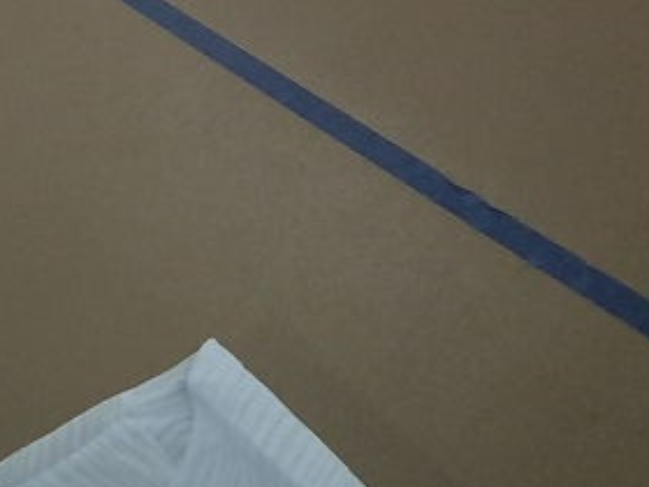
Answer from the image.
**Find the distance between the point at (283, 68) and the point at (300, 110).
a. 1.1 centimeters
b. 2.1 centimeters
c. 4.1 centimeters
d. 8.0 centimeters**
b.

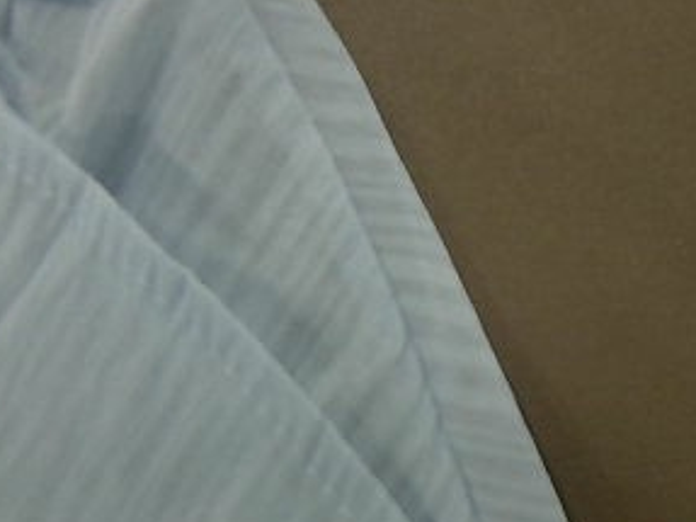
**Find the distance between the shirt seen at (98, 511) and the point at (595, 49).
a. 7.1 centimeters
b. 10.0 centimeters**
b.

